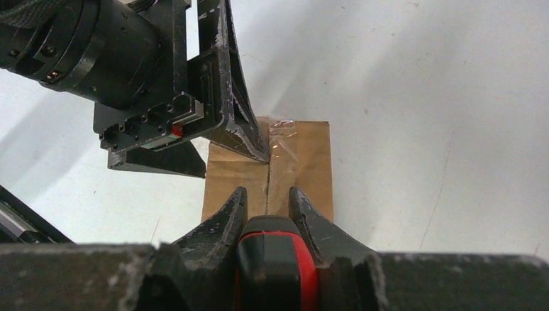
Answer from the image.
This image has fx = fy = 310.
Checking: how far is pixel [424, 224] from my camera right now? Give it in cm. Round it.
It's roughly 35 centimetres from the lens.

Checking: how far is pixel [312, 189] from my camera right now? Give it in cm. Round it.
It's roughly 23 centimetres from the lens.

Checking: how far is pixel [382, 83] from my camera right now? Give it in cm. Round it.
It's roughly 41 centimetres from the lens.

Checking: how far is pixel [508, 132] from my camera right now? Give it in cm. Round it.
It's roughly 39 centimetres from the lens.

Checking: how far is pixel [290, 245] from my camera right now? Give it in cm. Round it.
It's roughly 8 centimetres from the lens.

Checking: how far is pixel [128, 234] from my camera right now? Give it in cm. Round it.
It's roughly 33 centimetres from the lens.

